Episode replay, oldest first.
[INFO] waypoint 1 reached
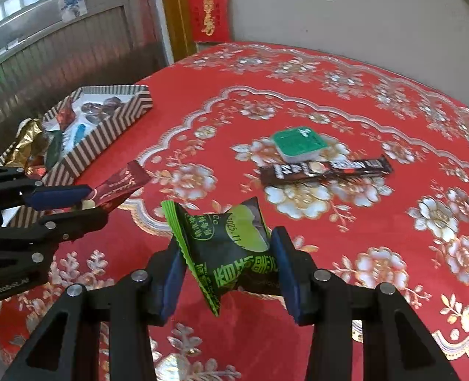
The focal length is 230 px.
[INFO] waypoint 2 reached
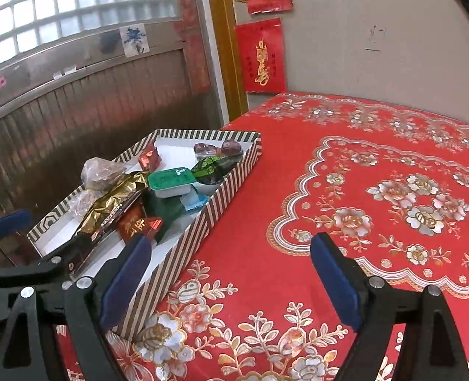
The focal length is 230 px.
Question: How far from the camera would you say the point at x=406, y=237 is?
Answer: 19.1 cm

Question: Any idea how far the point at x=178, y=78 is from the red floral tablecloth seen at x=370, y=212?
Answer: 60.9 cm

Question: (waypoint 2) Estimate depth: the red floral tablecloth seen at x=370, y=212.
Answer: 23.2 cm

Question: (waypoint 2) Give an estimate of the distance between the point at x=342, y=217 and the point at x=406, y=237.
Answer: 8.3 cm

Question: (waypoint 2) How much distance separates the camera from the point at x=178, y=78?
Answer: 60.0 cm

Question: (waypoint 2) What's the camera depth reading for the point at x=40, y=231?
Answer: 23.6 cm

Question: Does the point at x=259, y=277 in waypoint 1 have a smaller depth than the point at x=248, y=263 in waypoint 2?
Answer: Yes

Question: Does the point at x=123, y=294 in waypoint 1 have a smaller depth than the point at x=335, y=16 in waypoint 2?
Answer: Yes

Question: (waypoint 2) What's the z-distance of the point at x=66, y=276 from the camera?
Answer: 9.9 cm

